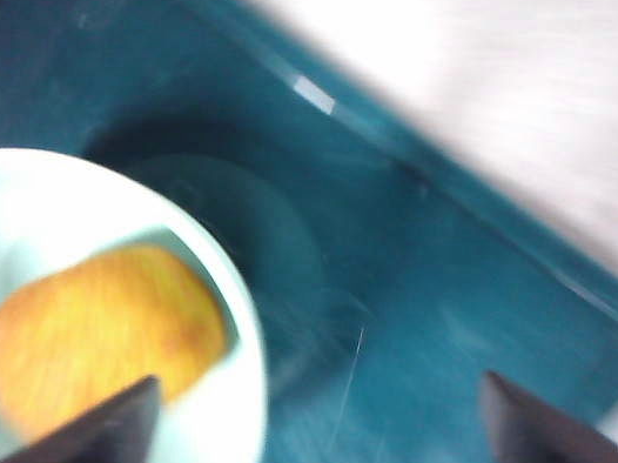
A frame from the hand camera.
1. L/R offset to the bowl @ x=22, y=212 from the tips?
8.9 centimetres left
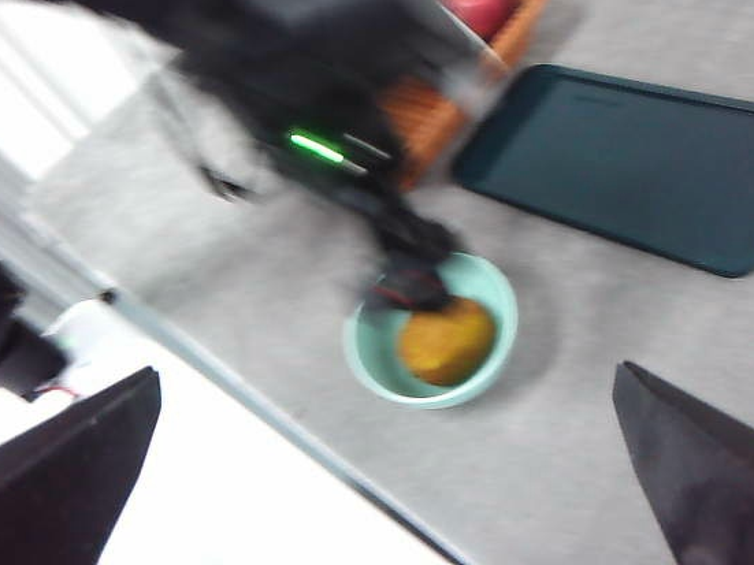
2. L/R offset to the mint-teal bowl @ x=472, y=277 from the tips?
6.4 centimetres right
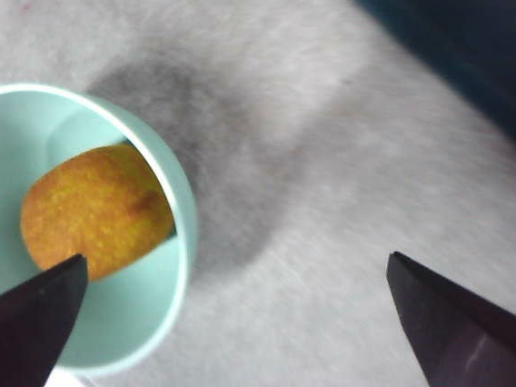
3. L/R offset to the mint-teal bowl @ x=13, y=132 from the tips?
10.3 centimetres left
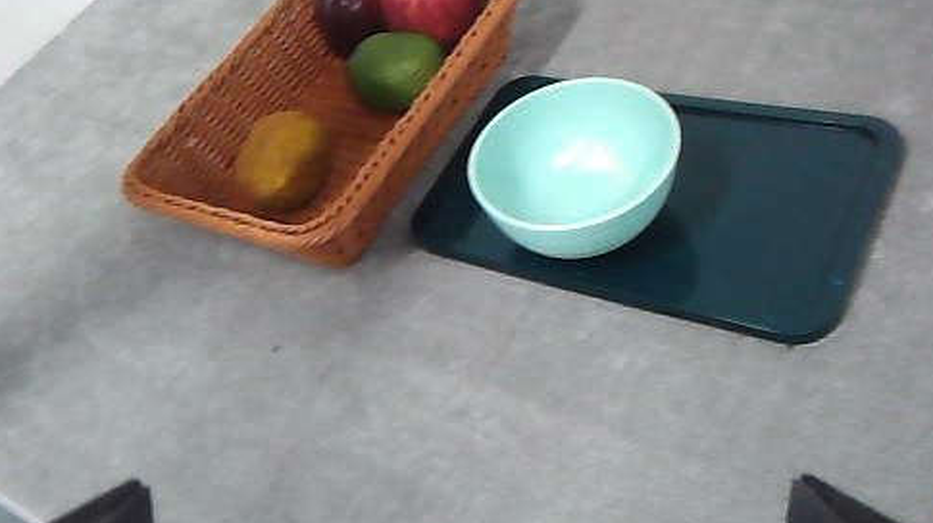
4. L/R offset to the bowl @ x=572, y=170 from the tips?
6.4 centimetres right
